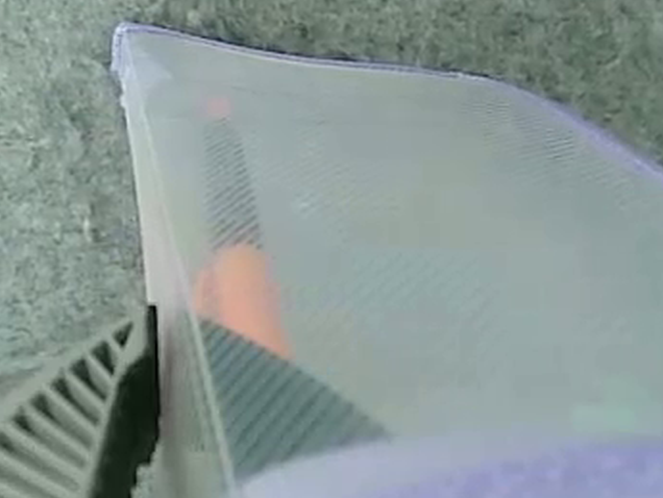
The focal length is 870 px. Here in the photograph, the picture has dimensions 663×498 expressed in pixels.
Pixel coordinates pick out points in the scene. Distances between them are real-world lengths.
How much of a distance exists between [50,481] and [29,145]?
0.182m

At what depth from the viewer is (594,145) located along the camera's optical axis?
0.278m

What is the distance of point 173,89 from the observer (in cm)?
22.9

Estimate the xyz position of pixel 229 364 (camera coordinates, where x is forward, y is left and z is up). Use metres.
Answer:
(0.115, 0.014, -0.015)

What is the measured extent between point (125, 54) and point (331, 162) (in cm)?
8.0

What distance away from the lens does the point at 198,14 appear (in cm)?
26.1

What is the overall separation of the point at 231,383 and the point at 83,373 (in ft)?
0.070

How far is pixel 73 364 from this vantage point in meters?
0.116

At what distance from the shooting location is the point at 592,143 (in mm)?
279

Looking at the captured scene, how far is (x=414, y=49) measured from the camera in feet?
0.911

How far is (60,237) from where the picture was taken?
0.260 metres

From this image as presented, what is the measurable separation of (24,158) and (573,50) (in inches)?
7.02

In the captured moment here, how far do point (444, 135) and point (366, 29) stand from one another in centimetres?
5.3

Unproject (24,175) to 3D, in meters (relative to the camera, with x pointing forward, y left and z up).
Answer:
(0.255, 0.093, 0.022)

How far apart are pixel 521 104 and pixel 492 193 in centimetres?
6.2

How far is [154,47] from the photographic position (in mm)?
251

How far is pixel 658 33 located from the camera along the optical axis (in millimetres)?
295

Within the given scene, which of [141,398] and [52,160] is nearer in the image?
[141,398]

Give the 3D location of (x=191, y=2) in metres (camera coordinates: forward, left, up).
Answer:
(0.260, 0.043, 0.076)
